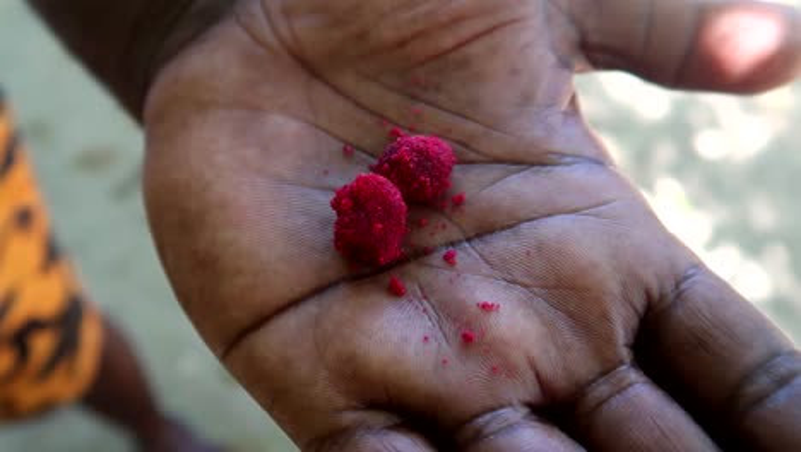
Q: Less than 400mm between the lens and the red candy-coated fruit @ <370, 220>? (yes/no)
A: Yes.
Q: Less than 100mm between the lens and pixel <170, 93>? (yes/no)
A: No.
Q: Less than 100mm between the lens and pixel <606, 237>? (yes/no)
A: No.
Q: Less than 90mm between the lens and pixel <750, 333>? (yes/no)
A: No.
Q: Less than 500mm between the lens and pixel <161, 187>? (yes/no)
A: Yes.
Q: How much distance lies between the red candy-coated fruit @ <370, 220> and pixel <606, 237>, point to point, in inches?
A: Approximately 1.8in.
